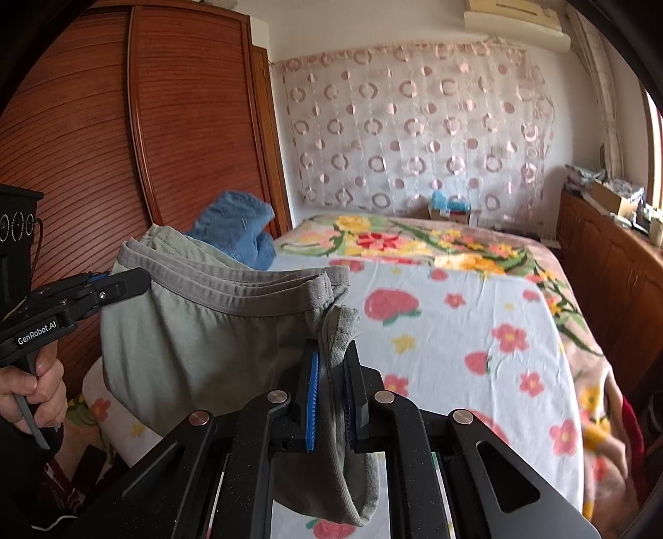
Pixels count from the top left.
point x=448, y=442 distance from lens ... 0.060 m
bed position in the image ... x=456, y=332
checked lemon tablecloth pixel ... Not in view
